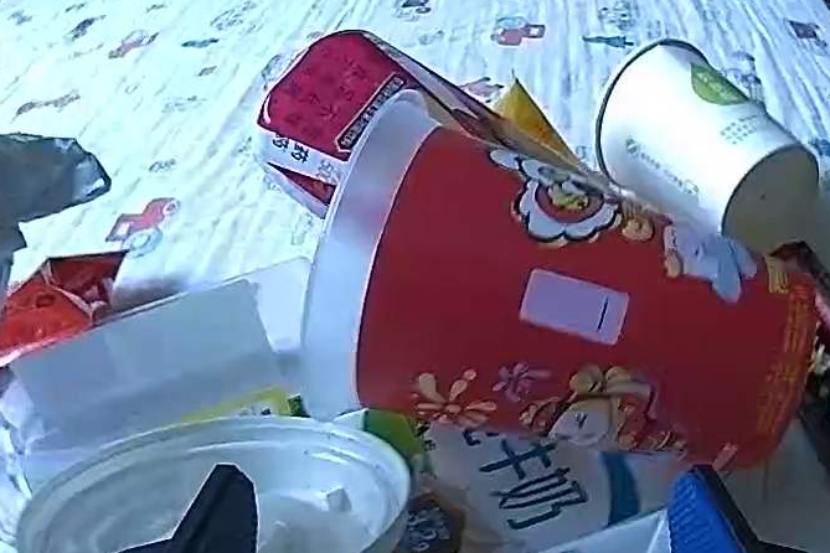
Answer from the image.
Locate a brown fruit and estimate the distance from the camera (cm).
This image doesn't seem to have a brown fruit in it.

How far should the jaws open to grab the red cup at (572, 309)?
Around 6.0 cm, I'd say.

